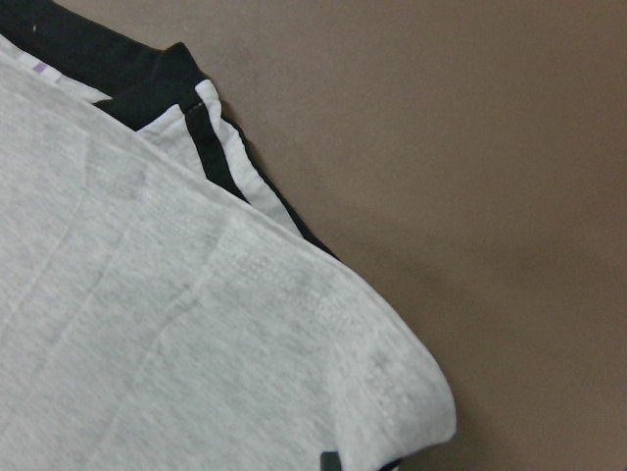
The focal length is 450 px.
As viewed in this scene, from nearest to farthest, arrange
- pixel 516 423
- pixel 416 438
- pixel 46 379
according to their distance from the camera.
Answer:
pixel 416 438
pixel 516 423
pixel 46 379

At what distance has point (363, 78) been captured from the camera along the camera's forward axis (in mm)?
198

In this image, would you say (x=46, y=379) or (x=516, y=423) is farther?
(x=46, y=379)

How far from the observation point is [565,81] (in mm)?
183

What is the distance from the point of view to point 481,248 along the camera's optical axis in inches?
7.21

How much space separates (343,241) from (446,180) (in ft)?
0.163

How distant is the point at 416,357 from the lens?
0.155 metres

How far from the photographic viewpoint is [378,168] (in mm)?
193

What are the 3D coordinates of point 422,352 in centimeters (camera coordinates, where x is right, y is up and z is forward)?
(3.7, -4.1, 15.6)

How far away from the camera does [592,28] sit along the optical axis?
0.601 feet

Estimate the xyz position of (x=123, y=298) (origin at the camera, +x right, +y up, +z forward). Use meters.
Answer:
(-0.083, -0.028, 0.196)

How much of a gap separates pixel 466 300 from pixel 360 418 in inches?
2.53

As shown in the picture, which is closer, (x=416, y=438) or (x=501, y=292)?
(x=416, y=438)

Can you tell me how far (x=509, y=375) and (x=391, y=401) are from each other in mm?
56

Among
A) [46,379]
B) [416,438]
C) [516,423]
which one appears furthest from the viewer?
[46,379]

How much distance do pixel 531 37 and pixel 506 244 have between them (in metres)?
0.087

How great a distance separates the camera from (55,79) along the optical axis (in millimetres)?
222

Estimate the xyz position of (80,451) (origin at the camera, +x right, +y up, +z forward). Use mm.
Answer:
(-98, -91, 189)

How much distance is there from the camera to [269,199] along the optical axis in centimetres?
19.6

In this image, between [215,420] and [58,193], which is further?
[58,193]

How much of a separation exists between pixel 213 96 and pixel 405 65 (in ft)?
0.283

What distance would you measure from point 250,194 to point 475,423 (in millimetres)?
130

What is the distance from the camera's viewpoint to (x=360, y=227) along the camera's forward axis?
0.192 meters
